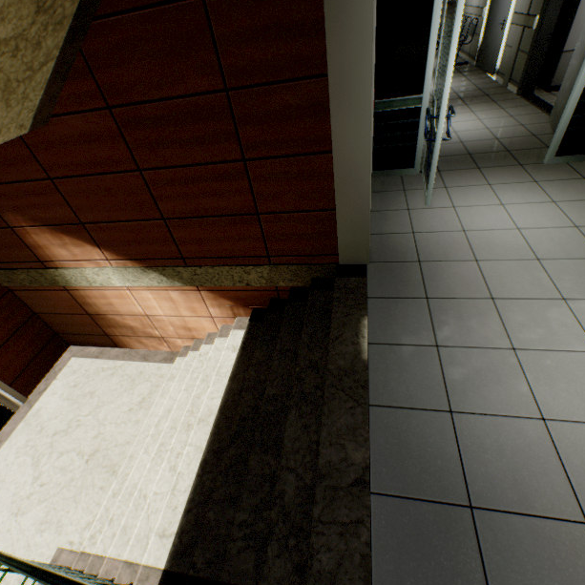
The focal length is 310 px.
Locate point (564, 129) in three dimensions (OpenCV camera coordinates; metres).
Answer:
(3.26, -1.96, 3.65)

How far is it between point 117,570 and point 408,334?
10.2 feet

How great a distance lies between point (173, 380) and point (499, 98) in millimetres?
7950

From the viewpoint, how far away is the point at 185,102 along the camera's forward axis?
7.55 ft

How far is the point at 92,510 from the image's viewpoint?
3418 millimetres

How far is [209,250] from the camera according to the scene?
330cm

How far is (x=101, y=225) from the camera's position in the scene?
329 centimetres

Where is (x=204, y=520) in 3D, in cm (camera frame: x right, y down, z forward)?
(-66, 170, 229)

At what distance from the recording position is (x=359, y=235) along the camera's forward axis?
9.28ft

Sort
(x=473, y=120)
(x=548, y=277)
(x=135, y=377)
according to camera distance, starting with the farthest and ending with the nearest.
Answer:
(x=473, y=120), (x=135, y=377), (x=548, y=277)

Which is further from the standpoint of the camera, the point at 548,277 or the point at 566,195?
the point at 566,195

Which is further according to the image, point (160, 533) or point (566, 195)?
point (566, 195)

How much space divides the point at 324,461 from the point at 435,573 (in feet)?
2.24

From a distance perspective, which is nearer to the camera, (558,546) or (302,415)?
(558,546)

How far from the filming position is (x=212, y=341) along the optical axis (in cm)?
424

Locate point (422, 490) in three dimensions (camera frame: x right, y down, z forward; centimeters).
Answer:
(70, 106, 164)

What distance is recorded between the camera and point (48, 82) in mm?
2153

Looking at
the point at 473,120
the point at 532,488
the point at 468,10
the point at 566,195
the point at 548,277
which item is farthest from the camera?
the point at 468,10

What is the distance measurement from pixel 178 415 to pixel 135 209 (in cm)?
231

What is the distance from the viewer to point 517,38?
19.8 feet

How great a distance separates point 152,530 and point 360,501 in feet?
6.64

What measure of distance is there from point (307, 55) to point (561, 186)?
3.40 meters

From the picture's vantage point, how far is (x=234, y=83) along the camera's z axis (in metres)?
2.16
